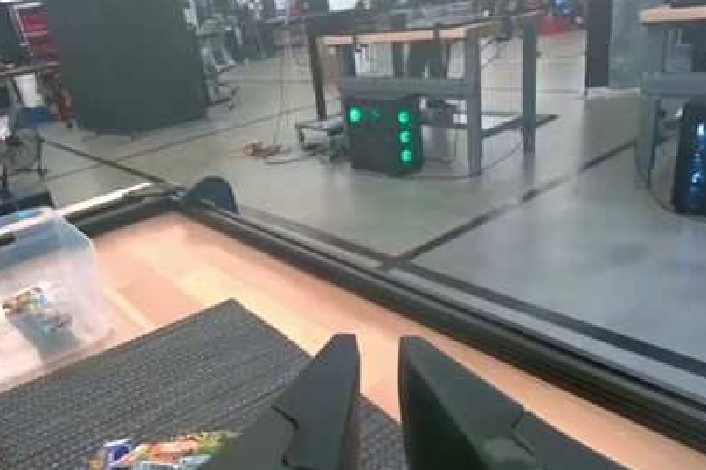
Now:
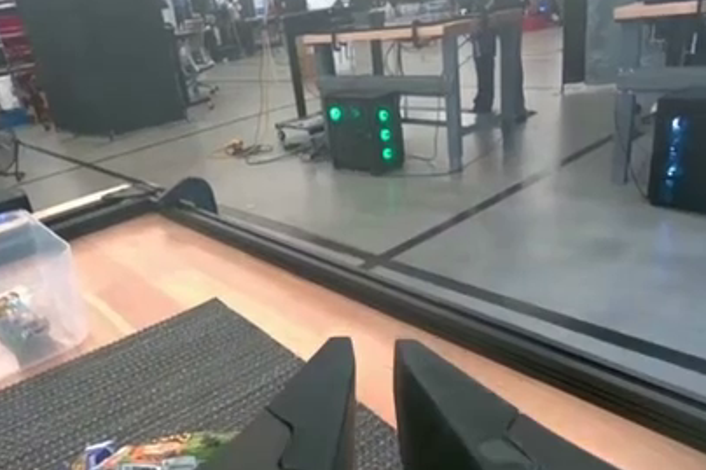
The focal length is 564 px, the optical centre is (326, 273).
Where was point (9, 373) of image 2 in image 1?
[31, 367]
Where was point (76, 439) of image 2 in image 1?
[94, 435]
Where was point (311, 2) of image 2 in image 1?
[333, 3]
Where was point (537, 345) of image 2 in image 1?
[557, 351]
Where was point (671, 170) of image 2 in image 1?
[696, 176]
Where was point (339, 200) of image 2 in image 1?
[358, 201]
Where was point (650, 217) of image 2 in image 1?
[674, 224]
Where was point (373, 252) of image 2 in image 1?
[390, 254]
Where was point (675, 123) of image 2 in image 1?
[700, 128]
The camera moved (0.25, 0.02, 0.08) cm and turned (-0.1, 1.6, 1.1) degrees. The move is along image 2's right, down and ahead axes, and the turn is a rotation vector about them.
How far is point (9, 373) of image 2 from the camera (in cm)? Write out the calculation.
Same point in image 1: (31, 367)
Lens distortion: small
With the camera's turn undone = (31, 367) rotated by (0.1, -1.6, -1.1) degrees = (13, 373)
Disparity in x = 13 - 9 = 4 px, too small to triangulate
Estimated depth ≈ 44.1 cm
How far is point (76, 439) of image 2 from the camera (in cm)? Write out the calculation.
Same point in image 1: (94, 435)
Lens distortion: small
With the camera's turn undone = (94, 435) rotated by (0.1, -1.6, -1.1) degrees = (79, 440)
Disparity in x = 79 - 76 = 3 px, too small to triangulate
Estimated depth ≈ 35.7 cm
